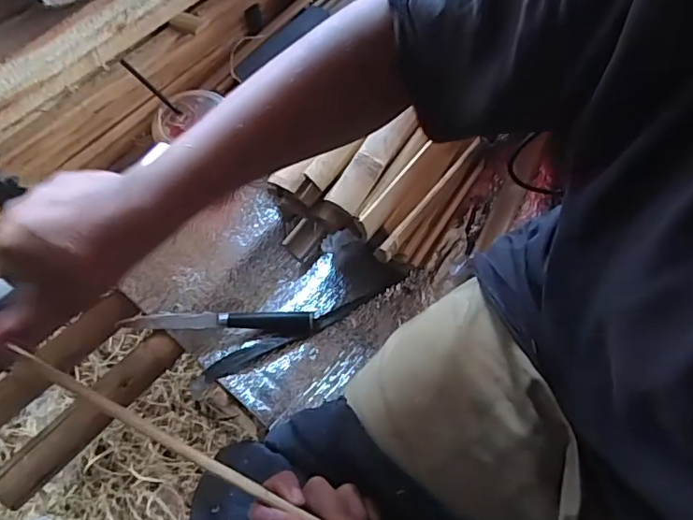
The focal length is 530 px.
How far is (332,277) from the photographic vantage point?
0.638 meters

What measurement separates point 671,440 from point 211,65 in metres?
0.666

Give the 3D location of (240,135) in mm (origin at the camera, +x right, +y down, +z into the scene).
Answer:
(-74, -87, 369)

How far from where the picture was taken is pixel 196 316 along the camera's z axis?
0.616 meters

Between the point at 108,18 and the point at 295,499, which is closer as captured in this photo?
the point at 295,499

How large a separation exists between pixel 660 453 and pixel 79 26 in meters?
0.651

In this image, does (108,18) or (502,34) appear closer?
(502,34)

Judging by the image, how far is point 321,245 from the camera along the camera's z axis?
646mm

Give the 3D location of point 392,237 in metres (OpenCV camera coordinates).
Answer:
(0.047, -0.023, 0.543)

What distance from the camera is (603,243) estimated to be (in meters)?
0.308

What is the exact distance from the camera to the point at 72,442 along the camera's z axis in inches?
22.27

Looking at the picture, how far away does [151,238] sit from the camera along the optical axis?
36.3 cm

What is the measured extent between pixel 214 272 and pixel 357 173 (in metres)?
0.225

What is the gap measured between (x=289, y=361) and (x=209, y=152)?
0.296m

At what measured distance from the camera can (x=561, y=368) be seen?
396mm

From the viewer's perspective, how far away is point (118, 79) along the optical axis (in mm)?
634

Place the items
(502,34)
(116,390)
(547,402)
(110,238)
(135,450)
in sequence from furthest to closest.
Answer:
(135,450) → (116,390) → (547,402) → (110,238) → (502,34)

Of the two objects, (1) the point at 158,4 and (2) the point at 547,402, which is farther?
(1) the point at 158,4

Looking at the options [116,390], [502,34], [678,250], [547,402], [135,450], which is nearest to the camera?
[678,250]

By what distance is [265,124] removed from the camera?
0.375 meters

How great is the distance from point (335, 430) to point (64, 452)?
321 mm

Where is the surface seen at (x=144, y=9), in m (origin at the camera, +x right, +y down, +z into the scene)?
(-0.243, -0.301, 0.636)

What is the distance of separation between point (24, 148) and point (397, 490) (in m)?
0.533
